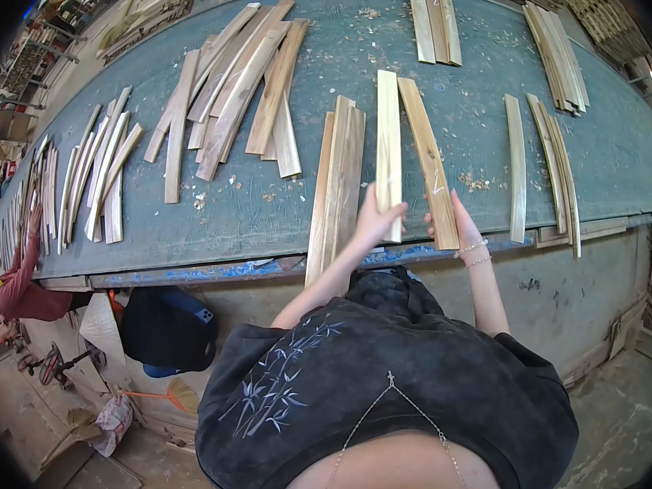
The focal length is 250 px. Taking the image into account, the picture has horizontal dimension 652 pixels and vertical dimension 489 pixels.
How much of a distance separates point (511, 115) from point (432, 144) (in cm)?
31.5

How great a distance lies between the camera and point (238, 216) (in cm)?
54.1

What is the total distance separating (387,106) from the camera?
0.455 metres

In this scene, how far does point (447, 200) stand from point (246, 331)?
390 millimetres

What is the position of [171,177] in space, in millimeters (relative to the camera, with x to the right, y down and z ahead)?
(-391, -169, 527)

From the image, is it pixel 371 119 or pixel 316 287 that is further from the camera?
pixel 371 119

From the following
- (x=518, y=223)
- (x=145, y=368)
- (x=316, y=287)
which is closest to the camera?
(x=316, y=287)

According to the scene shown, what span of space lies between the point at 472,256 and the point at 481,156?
306mm

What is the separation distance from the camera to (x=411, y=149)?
1.675 feet

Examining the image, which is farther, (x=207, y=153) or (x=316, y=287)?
(x=207, y=153)

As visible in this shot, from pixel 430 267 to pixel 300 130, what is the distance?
106.8 cm

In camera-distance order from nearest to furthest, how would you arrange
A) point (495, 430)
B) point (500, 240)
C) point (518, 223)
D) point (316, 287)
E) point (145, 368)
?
point (495, 430), point (316, 287), point (518, 223), point (500, 240), point (145, 368)

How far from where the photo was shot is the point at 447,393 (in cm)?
15.5

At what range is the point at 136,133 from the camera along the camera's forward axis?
0.512 meters

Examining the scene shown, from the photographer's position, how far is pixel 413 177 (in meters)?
0.516

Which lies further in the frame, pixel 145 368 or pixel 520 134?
pixel 145 368

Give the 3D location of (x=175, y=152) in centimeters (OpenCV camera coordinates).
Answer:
(-38.0, -23.0, 51.5)

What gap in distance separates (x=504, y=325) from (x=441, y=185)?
0.882 feet

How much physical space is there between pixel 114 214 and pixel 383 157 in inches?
29.85

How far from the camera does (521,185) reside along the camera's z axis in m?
0.454

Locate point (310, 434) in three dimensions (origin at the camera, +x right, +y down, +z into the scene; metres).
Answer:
(-0.013, 0.135, 0.141)

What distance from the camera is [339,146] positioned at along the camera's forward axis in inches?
18.69

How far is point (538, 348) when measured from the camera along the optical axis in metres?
1.221
